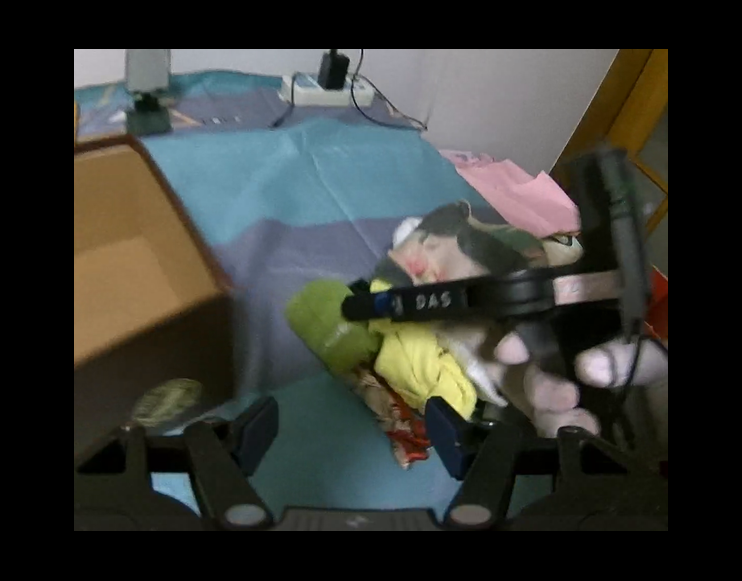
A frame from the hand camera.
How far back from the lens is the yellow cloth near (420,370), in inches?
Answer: 9.3in.
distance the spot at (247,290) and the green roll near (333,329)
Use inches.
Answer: 3.5in.
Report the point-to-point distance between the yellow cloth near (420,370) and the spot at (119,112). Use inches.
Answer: 23.3in.
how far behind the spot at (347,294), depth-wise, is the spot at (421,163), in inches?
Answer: 11.4in.
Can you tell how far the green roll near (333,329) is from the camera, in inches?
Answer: 10.0in.
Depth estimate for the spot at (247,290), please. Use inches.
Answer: 11.6in.
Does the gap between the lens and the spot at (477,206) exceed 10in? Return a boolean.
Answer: True
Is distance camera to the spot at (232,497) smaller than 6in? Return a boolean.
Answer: True
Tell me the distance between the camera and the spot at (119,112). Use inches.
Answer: 18.3in.
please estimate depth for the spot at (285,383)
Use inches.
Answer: 10.3in.
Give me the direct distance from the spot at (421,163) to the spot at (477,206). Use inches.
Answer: 4.3in.
